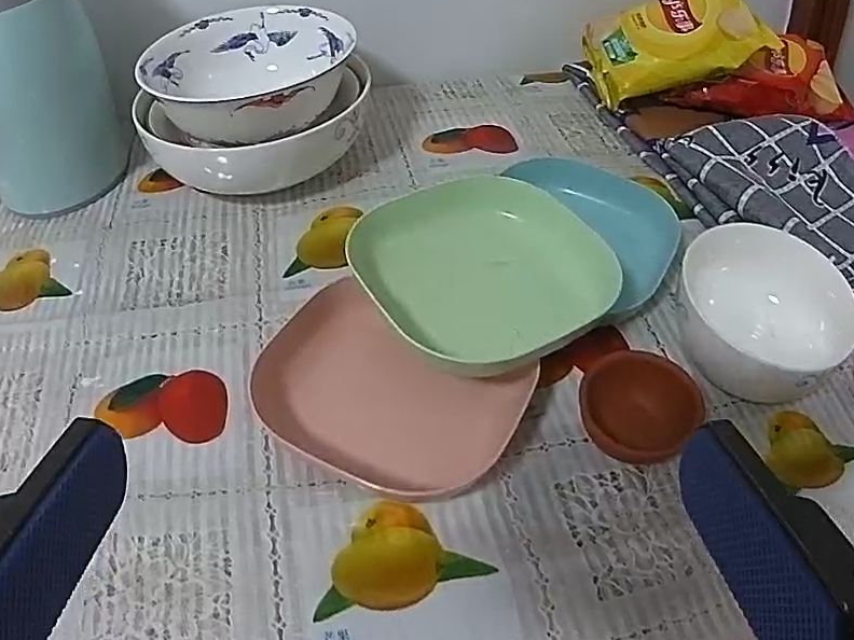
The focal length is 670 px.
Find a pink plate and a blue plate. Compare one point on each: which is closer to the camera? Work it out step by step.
Pink plate: at (371, 407), depth ≈ 35.7 cm
Blue plate: at (619, 209), depth ≈ 47.5 cm
Comparison: 35.7 < 47.5
Closer to the camera: pink plate
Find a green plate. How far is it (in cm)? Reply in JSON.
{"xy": [484, 273], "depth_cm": 40.2}
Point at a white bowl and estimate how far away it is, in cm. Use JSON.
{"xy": [768, 311], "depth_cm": 38.6}
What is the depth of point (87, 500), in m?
0.09
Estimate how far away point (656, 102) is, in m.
0.61
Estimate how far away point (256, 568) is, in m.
0.29
